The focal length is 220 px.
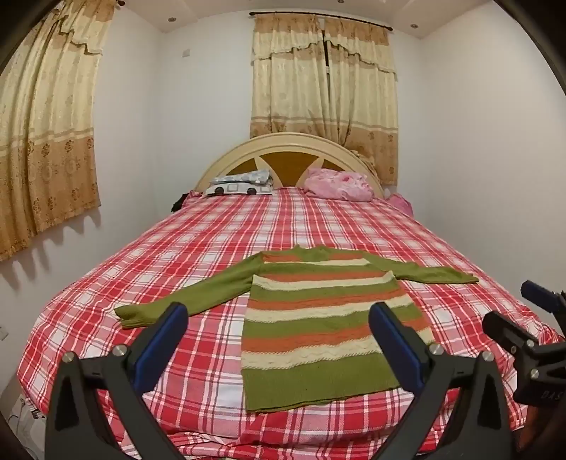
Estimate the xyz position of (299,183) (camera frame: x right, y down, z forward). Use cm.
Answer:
(22.2, -56.2, 206.3)

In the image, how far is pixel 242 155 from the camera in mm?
2000

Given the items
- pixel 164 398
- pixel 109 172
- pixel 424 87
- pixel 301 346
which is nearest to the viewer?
pixel 164 398

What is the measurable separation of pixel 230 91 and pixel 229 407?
238.9 cm

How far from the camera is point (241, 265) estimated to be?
66.7cm

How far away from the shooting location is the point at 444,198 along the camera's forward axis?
1.663 m

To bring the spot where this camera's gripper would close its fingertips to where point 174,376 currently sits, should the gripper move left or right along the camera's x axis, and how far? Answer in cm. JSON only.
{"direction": "left", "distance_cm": 18.5}

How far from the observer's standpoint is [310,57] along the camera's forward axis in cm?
156.9

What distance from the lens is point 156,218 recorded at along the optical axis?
2202mm

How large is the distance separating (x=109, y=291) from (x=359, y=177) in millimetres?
1822

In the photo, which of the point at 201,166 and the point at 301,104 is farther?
the point at 201,166

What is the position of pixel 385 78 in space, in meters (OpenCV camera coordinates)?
(1.146, -1.711, 1.563)

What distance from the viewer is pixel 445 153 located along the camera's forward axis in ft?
4.967

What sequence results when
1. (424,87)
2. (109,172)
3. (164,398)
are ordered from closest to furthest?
(164,398) < (109,172) < (424,87)

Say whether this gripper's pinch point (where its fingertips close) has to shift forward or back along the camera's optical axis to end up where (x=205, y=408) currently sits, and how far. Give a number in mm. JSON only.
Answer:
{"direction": "forward", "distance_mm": 133}

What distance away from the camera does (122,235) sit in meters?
1.628

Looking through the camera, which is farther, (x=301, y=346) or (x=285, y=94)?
(x=285, y=94)

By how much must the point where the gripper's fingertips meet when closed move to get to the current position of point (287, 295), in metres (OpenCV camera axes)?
(0.028, 0.102, 0.406)

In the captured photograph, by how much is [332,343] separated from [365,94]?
2.266 meters

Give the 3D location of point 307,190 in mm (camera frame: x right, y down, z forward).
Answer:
(258, -416, 1733)

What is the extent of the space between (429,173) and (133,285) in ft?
8.772

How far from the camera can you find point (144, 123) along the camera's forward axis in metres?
1.705

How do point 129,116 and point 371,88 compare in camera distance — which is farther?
point 371,88

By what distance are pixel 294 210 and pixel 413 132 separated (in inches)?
68.60

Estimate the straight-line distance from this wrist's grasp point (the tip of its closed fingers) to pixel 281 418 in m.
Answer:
0.273

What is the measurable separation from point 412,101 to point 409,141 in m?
0.488

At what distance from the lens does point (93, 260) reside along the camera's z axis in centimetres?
124.4
